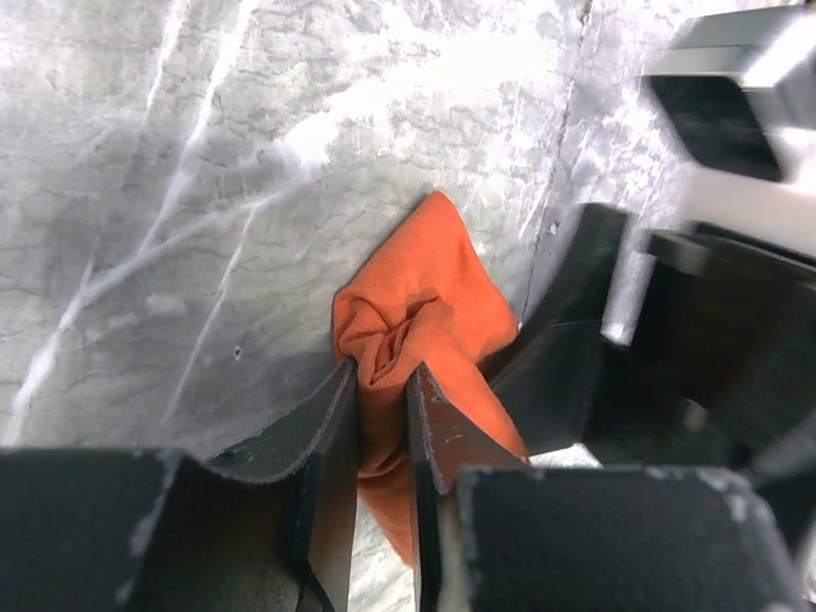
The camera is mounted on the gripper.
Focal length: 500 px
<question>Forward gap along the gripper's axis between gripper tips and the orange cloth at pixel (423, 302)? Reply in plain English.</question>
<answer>About 2.3 centimeters, forward only.</answer>
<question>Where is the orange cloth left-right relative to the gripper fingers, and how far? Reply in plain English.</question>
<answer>Close to 1.1 centimeters to the right.</answer>
